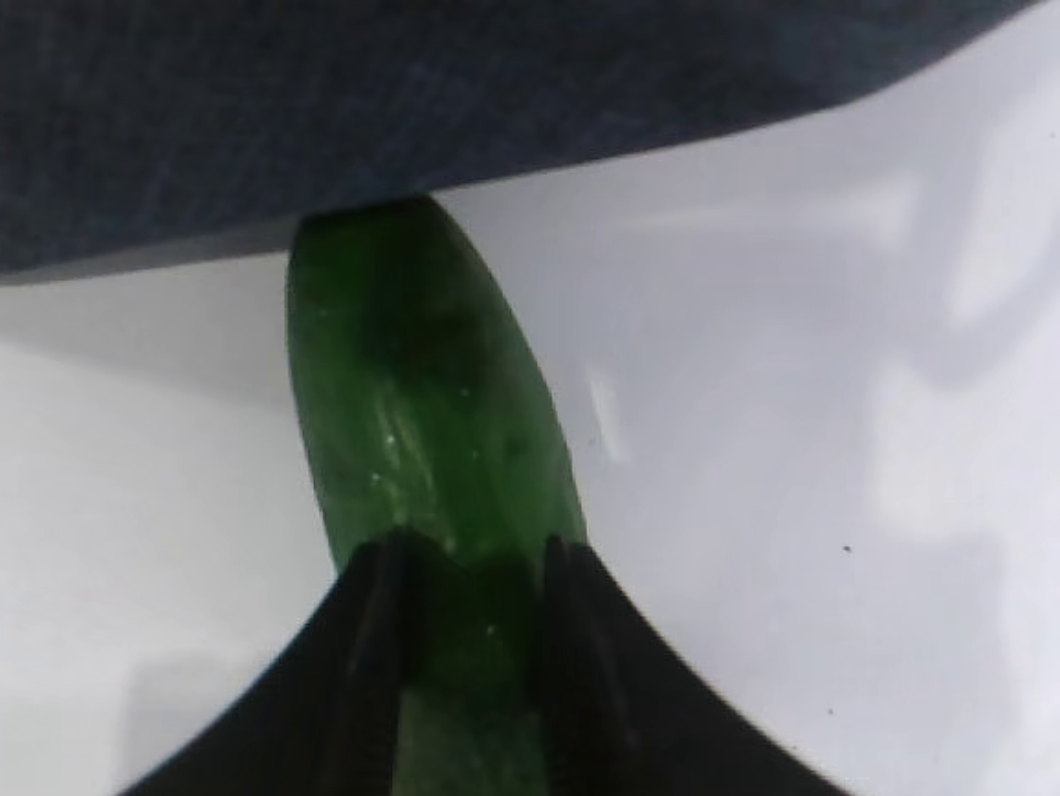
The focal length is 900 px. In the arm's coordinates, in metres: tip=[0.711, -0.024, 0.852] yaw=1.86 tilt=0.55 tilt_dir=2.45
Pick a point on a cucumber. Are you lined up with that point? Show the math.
Cucumber: at (420, 406)
Going straight down, the gripper lands at: (468, 595)
Offset right in the picture: about -0.008 m
Offset up in the picture: about 0.026 m
Picture right, in the arm's axes = (cos(yaw), sin(yaw)) = (cos(1.86), sin(1.86)) = (-0.285, 0.958)
Picture up, in the arm's axes = (-sin(yaw), cos(yaw)) = (-0.958, -0.285)
Move = offset right * picture right + offset up * picture up = -0.008 * (-0.285, 0.958) + 0.026 * (-0.958, -0.285) = (-0.023, -0.015) m
Target = tip + move = (0.711, -0.024) + (-0.023, -0.015) = (0.688, -0.039) m
Length of the move = sqrt((-0.023)^2 + (-0.015)^2) = 0.027 m
Lined up (within 0.02 m)? 0.027 >= 0.02, so no
